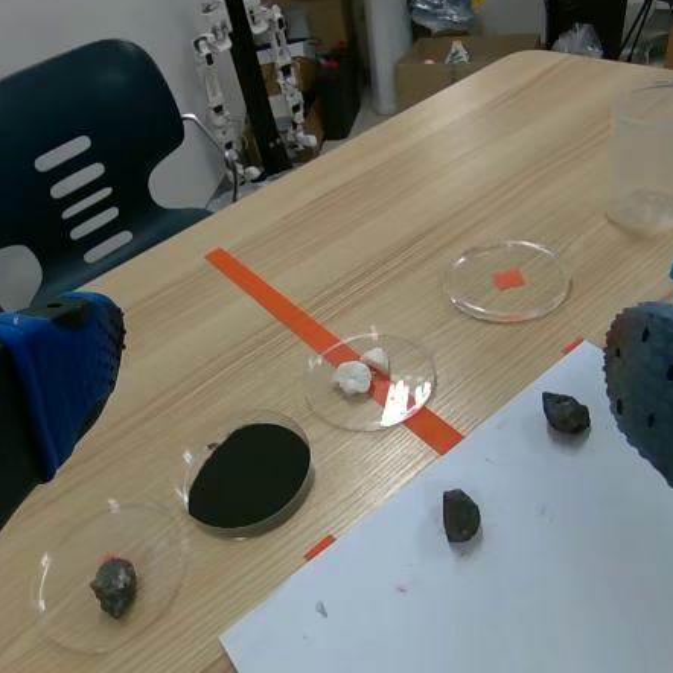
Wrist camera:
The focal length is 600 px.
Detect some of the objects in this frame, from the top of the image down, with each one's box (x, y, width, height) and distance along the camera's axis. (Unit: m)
1. clear plastic bag: [551, 23, 52, 35], 1.660 m
2. cardboard box: [394, 33, 145, 77], 2.005 m
3. clear petri dish: [445, 241, 126, 82], 0.459 m
4. clear petri dish: [305, 333, 130, 98], 0.395 m
5. white stone: [361, 347, 29, 29], 0.413 m
6. white stone: [332, 361, 40, 35], 0.401 m
7. dark rock: [542, 391, 49, 43], 0.340 m
8. petri dish with black powder: [180, 411, 134, 128], 0.372 m
9. dark rock: [443, 489, 38, 53], 0.309 m
10. clear petri dish: [33, 499, 153, 154], 0.357 m
11. dark rock: [90, 557, 47, 63], 0.321 m

